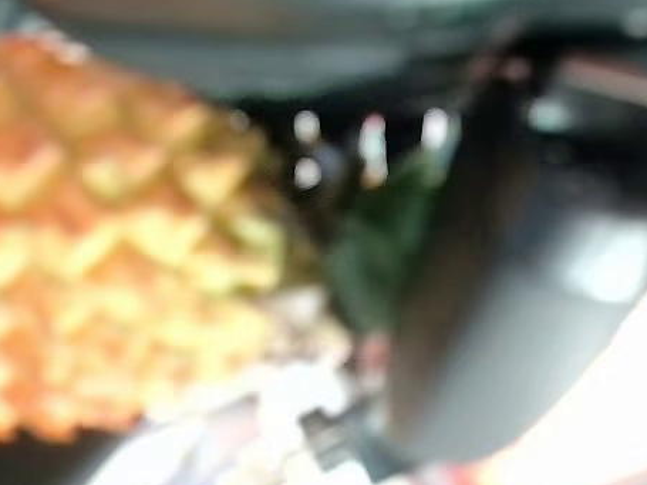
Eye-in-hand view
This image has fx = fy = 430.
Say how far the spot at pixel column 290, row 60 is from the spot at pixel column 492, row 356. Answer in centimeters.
6.1 centimeters
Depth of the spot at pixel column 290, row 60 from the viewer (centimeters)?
That's 6.5 centimeters.
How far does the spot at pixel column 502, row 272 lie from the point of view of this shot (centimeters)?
About 6.0 centimeters from the camera.
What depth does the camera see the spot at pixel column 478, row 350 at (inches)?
Maybe 3.0 inches.
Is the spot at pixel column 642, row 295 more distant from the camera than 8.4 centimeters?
No.
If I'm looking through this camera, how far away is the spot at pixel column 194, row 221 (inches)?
4.3 inches.
